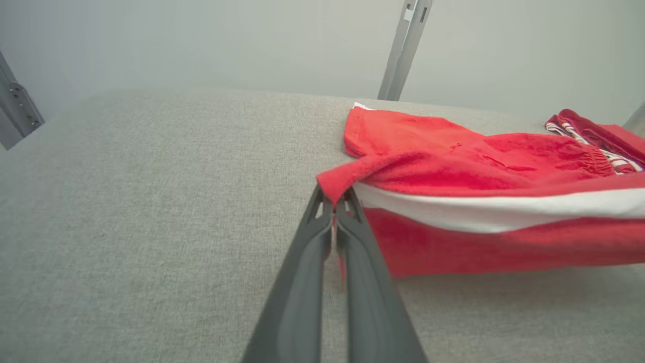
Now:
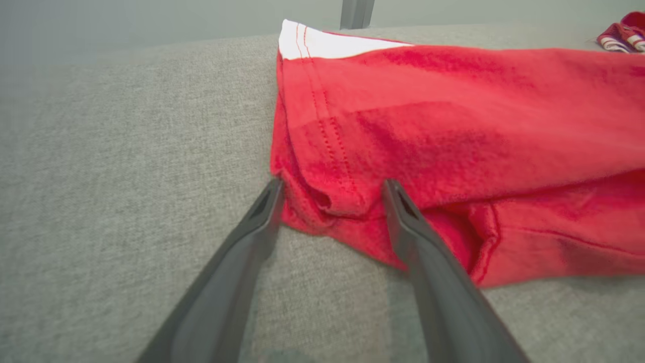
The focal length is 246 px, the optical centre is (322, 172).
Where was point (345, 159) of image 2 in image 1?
[371, 135]
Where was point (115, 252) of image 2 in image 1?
[281, 152]
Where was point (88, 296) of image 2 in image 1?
[274, 161]
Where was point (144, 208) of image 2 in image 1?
[290, 143]
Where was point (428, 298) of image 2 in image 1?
on the gripper
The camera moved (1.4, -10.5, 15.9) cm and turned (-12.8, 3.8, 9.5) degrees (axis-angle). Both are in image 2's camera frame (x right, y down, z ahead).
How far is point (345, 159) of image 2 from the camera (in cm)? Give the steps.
Same point in image 1: (371, 135)
Lens distortion: small
With the camera's turn undone = (371, 135) rotated by (12.8, -3.8, -9.5) degrees = (345, 70)
Parallax in y = 70 - 159 = -89 px
Pixels from centre = 70 - 172 = -102 px
Depth = (focal length * move down - pixels from centre * move ahead) / parallax = (246 * (-10.5) - (-102) * 15.9) / (-89) = (-2583 - (-1621.8)) / (-89) = -961.2 / (-89) = 10.8 cm
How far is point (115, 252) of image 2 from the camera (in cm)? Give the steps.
Same point in image 1: (281, 152)
Lens distortion: too large to triangulate
Depth by eye: about 9.7 cm
